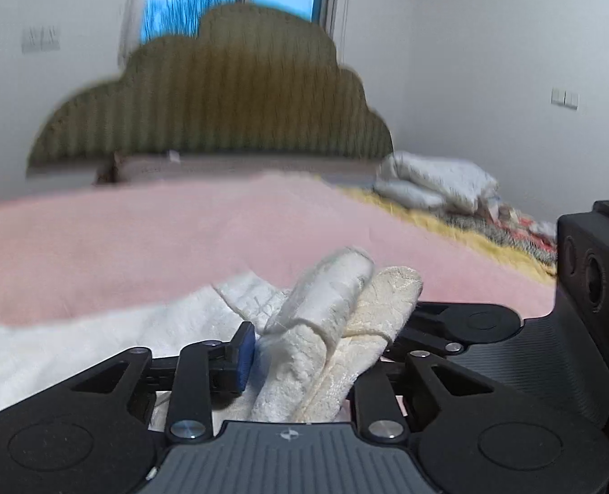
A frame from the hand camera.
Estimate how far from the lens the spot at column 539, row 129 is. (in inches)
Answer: 62.7 inches
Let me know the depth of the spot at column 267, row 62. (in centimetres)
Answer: 155.5 centimetres
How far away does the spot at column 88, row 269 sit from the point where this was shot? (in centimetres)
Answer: 35.4 centimetres
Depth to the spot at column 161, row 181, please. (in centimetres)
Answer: 72.4 centimetres
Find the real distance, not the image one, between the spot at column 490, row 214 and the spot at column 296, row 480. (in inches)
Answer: 46.6 inches
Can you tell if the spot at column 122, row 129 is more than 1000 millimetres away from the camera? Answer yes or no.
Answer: Yes
